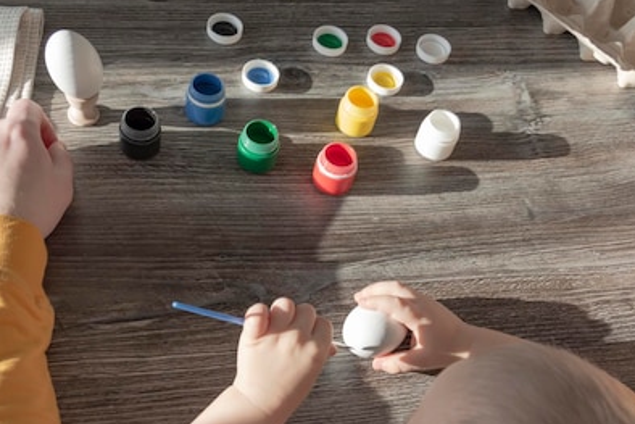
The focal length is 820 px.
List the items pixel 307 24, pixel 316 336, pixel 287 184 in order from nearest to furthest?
pixel 316 336
pixel 287 184
pixel 307 24

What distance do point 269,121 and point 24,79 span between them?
0.26m

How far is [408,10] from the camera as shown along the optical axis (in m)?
1.05

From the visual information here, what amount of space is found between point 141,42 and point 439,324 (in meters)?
0.46

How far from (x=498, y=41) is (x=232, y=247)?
0.47 m

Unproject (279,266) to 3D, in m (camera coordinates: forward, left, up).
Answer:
(0.78, 0.04, -0.05)

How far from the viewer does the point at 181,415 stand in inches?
26.5

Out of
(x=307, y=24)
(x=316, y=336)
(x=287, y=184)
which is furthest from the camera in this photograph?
(x=307, y=24)

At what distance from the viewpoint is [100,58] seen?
0.90 m

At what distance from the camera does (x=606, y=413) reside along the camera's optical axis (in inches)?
20.9

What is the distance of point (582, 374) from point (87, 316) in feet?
1.36

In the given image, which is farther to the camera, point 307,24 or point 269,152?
point 307,24

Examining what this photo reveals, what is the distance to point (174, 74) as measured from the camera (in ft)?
2.97

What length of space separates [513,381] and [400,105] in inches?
18.7

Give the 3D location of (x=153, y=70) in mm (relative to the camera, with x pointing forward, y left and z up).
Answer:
(906, 181, 156)

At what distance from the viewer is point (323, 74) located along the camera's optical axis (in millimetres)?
952

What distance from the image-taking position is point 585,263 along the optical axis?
2.81 ft

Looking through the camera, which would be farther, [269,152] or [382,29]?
[382,29]

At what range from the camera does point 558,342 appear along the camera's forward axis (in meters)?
0.79

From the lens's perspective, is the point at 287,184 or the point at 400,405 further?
the point at 287,184

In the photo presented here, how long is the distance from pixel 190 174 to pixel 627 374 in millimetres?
468

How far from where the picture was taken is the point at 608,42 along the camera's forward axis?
3.40 feet

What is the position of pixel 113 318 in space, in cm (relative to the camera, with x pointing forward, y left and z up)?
(72, 18, -9)
